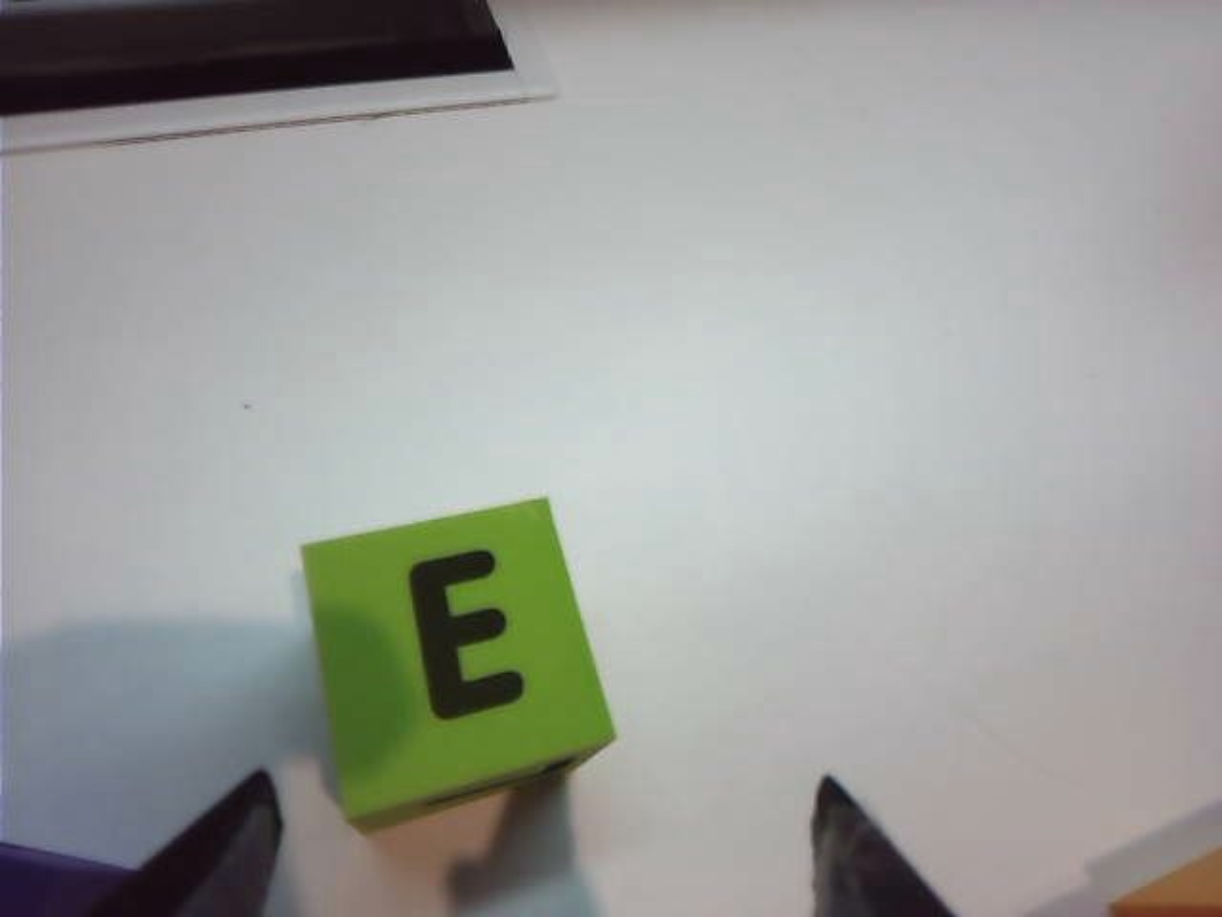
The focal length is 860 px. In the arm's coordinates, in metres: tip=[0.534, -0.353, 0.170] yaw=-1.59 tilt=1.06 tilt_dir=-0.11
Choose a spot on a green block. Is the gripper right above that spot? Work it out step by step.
Green block: pixel (461, 677)
Going straight down, the gripper lands at: (495, 898)
Error right in the image ≈ -0.012 m
Error up in the image ≈ 0.033 m
Image right, in the arm's axes = (cos(yaw), sin(yaw)) = (cos(-1.59), sin(-1.59)) = (-0.019, -1.000)
Image up, in the arm's axes = (-sin(yaw), cos(yaw)) = (1.000, -0.019)
Move = error right * image right + error up * image up = -0.012 * (-0.019, -1.000) + 0.033 * (1.000, -0.019) = (0.033, 0.011) m
New position = tip + move = (0.534, -0.353) + (0.033, 0.011) = (0.567, -0.342) m
Distance to move = sqrt(0.033^2 + 0.011^2) = 0.035 m
Lined up (within 0.02 m)? 0.035 >= 0.02, so no
